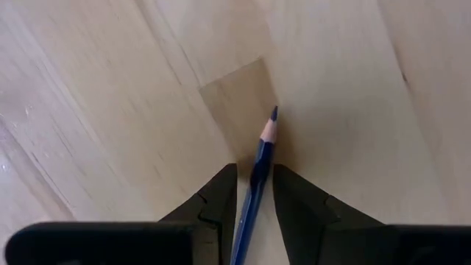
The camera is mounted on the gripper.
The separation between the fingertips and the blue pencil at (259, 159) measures 0.3in.
